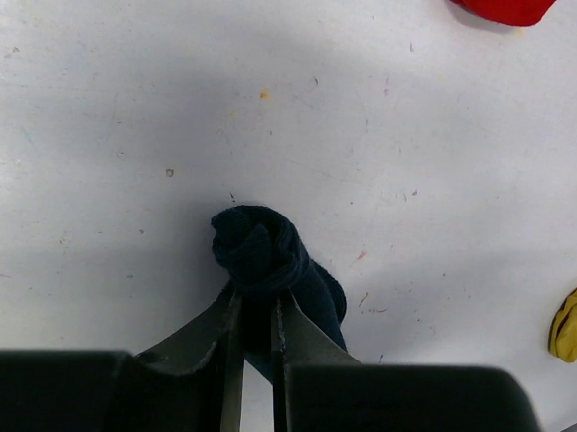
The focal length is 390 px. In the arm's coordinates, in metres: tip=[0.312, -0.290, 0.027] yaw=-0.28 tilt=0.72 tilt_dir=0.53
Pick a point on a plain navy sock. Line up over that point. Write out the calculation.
Plain navy sock: pixel (261, 248)
Going straight down, the gripper lands at: (242, 270)
Offset right in the picture ≈ -0.005 m (measured parallel to the ground, though from here the point appears right of the landing spot)
Offset up in the picture ≈ 0.020 m
Picture right, in the arm's axes = (cos(yaw), sin(yaw)) = (cos(-0.28), sin(-0.28)) = (0.961, -0.276)
Picture up, in the arm's axes = (-sin(yaw), cos(yaw)) = (0.276, 0.961)
Move = offset right * picture right + offset up * picture up = -0.005 * (0.961, -0.276) + 0.020 * (0.276, 0.961) = (0.001, 0.021) m
Goal = tip + move = (0.312, -0.290) + (0.001, 0.021) = (0.313, -0.269) m
Length of the move = sqrt(0.001^2 + 0.021^2) = 0.021 m
Already lined up (within 0.02 m)? 0.021 >= 0.02, so no
